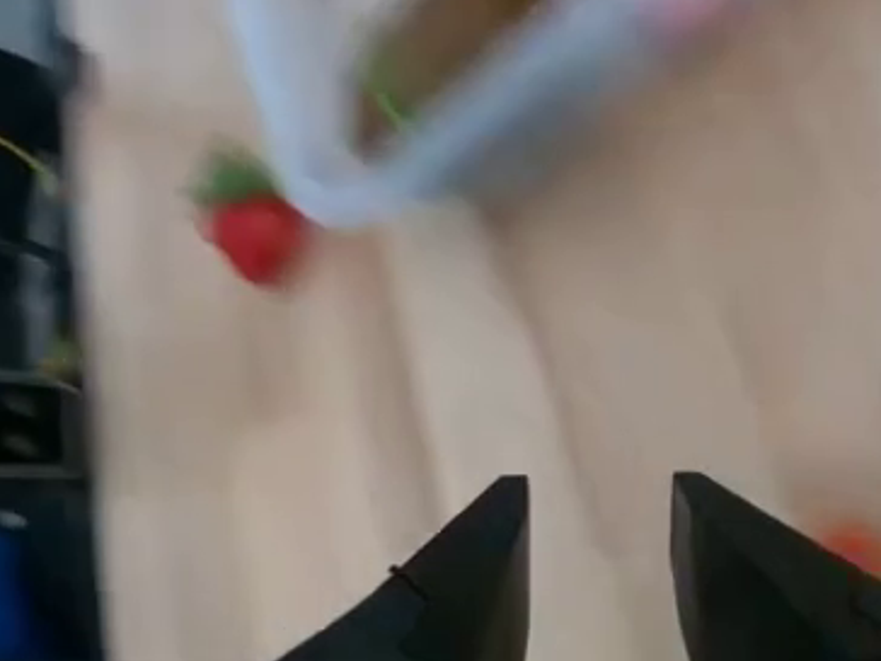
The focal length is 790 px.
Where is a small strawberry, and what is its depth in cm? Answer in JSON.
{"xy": [257, 226], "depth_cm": 26.6}
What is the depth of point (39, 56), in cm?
43.7
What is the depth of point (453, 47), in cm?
18.2
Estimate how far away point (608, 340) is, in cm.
20.6
